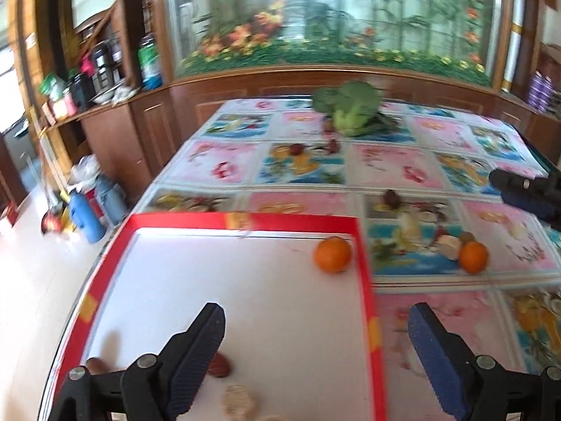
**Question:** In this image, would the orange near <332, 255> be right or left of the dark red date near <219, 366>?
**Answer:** right

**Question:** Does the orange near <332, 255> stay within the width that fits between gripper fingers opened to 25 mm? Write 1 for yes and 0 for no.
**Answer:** 0

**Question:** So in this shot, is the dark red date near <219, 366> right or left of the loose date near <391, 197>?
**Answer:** left

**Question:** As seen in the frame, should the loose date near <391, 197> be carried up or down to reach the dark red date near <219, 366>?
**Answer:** down

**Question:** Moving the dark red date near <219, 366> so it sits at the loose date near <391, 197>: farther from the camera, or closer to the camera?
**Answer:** farther

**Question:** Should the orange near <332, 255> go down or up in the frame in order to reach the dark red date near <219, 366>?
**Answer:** down

